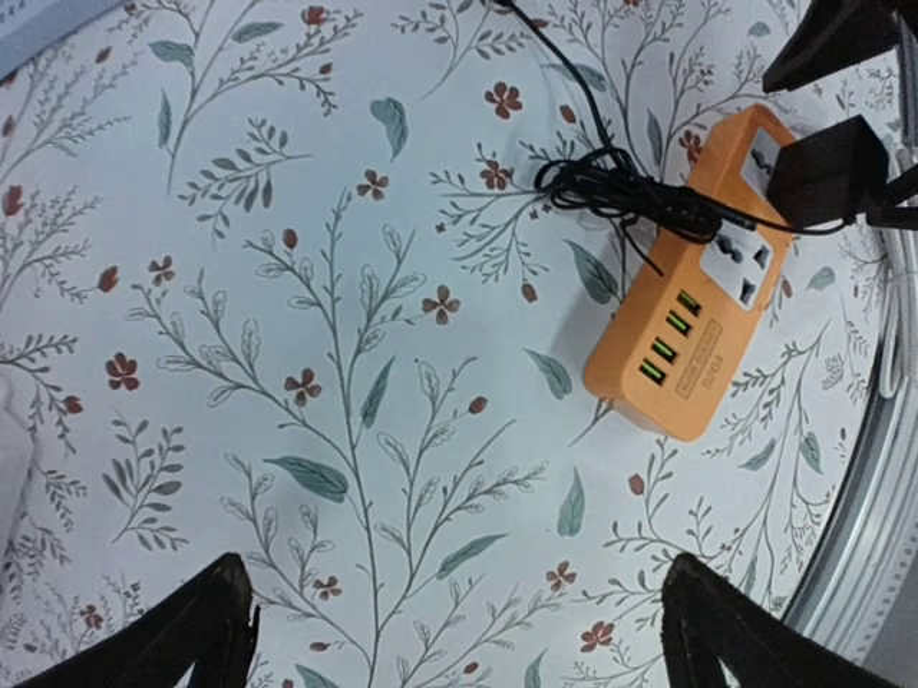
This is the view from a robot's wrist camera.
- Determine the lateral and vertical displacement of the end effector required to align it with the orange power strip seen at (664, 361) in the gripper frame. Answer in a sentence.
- The move is 8 cm right and 1 cm up.
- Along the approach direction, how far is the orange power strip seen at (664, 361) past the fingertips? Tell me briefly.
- Still 9 cm.
